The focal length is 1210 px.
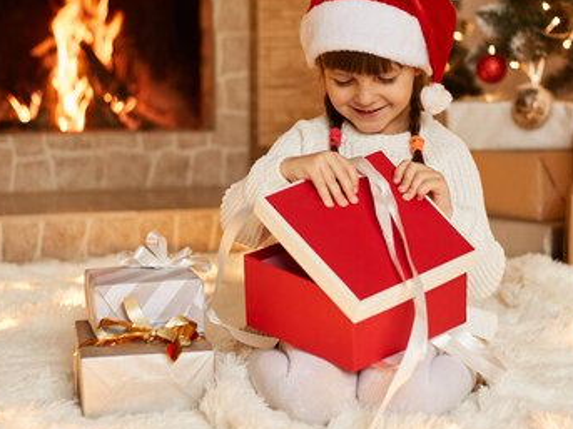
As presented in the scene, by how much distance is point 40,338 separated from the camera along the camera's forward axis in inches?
82.9

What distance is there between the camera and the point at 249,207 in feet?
6.09

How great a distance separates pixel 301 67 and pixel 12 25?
2.65ft

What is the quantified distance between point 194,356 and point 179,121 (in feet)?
5.95

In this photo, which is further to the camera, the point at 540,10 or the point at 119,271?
the point at 540,10

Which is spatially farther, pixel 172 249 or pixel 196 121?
pixel 196 121

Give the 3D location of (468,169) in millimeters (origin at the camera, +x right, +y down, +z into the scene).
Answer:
(296, -73, 1966)

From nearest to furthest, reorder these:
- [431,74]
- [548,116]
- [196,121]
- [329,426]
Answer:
[329,426], [431,74], [548,116], [196,121]

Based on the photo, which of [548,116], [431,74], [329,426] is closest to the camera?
[329,426]

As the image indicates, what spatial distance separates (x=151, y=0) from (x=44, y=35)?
0.32 meters

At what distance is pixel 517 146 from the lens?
276 cm

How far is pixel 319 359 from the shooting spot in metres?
1.68

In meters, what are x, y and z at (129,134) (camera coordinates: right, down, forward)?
(-0.42, -0.22, 3.30)

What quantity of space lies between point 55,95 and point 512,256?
53.8 inches

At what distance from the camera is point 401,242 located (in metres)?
1.68

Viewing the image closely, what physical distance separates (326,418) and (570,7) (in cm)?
156

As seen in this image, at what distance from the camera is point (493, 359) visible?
5.75 ft

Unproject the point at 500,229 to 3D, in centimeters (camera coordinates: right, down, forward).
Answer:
(48, 3, 272)

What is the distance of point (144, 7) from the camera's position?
3.46m

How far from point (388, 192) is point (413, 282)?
145 millimetres

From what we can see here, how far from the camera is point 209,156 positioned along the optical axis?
3.35 metres

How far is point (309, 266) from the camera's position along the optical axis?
5.30ft

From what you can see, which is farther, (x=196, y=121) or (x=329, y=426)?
(x=196, y=121)
